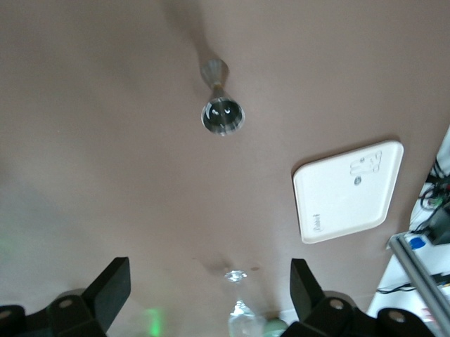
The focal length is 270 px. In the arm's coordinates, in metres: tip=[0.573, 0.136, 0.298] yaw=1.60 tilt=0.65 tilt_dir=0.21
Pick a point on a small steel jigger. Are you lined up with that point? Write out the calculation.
Small steel jigger: pixel (222, 112)
Spot straight below the gripper: (188, 77)
Offset right in the image: about 0.033 m
Offset up in the image: about 0.001 m
Image right, in the arm's axes = (cos(yaw), sin(yaw)) = (cos(1.60), sin(1.60)) = (-0.029, 1.000)
Image up, in the arm's axes = (-sin(yaw), cos(yaw)) = (-1.000, -0.029)
Move = offset right * image right + offset up * image up = 0.033 * (-0.029, 1.000) + 0.001 * (-1.000, -0.029) = (-0.002, 0.033) m
Target = tip + move = (0.573, 0.136) + (-0.002, 0.033) = (0.571, 0.169) m
Distance to move = sqrt((-0.002)^2 + 0.033^2) = 0.033 m
Lined up (within 0.02 m)? 0.033 >= 0.02, so no
